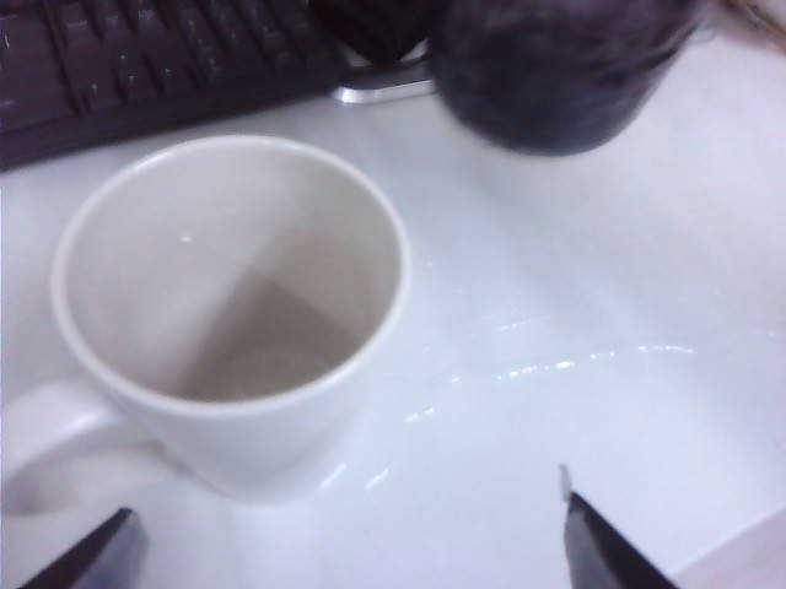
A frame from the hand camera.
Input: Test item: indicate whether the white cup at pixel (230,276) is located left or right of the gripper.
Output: Pretty sure it's left.
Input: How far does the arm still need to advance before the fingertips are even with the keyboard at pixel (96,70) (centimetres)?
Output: Approx. 26.0 centimetres.
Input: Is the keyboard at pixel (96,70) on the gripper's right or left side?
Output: Left, as far as I can tell.
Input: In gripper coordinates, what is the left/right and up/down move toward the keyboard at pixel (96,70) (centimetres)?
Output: It's 16.0 centimetres left and 3.9 centimetres up.
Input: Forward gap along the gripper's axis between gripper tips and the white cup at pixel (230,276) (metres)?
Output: 0.109 metres or so.
